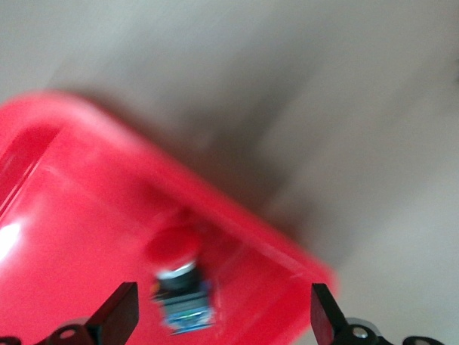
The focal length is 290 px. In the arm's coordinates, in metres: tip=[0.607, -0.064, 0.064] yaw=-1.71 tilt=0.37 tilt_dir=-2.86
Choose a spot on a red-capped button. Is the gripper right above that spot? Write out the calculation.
Red-capped button: pixel (180, 278)
Going straight down, the gripper lands at: (215, 221)
Error right in the image ≈ -0.031 m
Error up in the image ≈ -0.032 m
Image right, in the arm's axes = (cos(yaw), sin(yaw)) = (cos(-1.71), sin(-1.71)) = (-0.139, -0.990)
Image up, in the arm's axes = (-sin(yaw), cos(yaw)) = (0.990, -0.139)
Move = error right × image right + error up × image up = -0.031 × (-0.139, -0.990) + (-0.032) × (0.990, -0.139) = (-0.027, 0.035) m
Target = tip + move = (0.607, -0.064) + (-0.027, 0.035) = (0.580, -0.029) m
Distance to move = √((-0.027)² + 0.035²) = 0.044 m
Lined up (within 0.02 m)? 0.044 ≥ 0.02, so no
